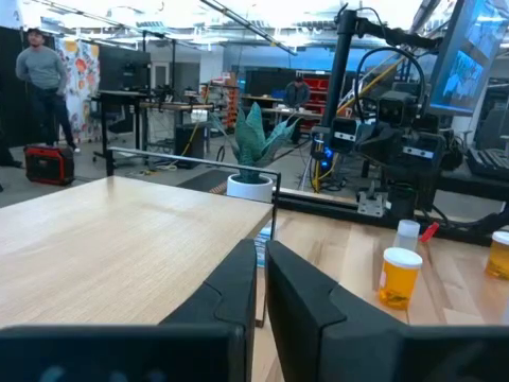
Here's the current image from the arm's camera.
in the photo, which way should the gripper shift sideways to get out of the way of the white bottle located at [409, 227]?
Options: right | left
left
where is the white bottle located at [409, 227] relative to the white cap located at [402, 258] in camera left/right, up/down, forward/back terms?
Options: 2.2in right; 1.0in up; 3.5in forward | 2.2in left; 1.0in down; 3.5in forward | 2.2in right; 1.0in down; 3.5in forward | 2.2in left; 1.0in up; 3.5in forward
2.2in right; 1.0in up; 3.5in forward
